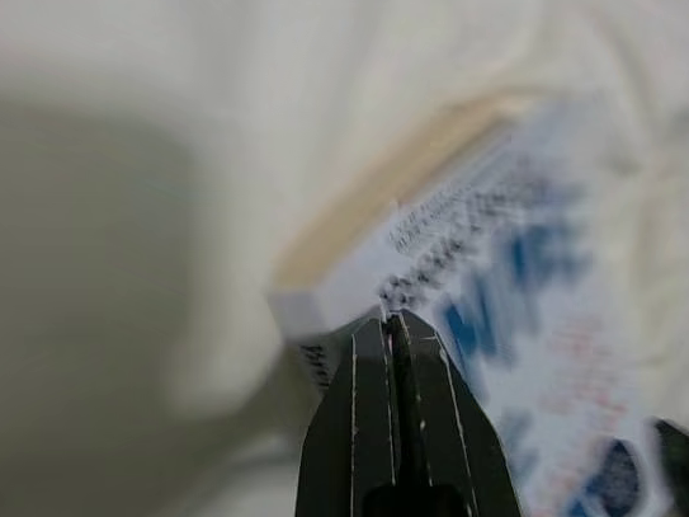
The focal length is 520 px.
How far does the spot at pixel column 279, row 20 lie from the point of view of this shot? Use metres. Tell me briefly.
=> That's 0.107 m.
Estimate depth: the spot at pixel column 317, row 418. Use metres. Tell me briefly.
=> Its depth is about 0.076 m.
Which is the more distant of the spot at pixel column 532, row 226 and the spot at pixel column 278, row 28? Tell me briefly.
=> I think the spot at pixel column 532, row 226.
How far away does the spot at pixel column 301, row 113 sit from the point where this was shot? Use metres. Tell me briefly.
=> Estimated at 0.113 m.
